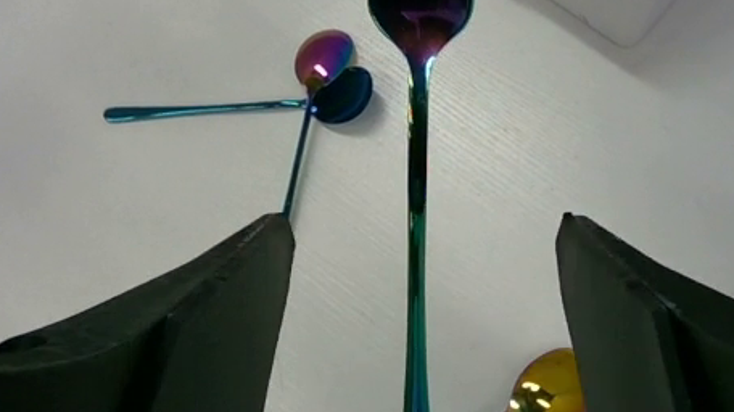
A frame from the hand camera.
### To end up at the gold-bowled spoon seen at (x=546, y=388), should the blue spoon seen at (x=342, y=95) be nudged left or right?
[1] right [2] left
[1]

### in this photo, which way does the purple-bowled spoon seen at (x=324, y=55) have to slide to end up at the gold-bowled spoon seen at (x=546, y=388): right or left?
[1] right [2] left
[1]

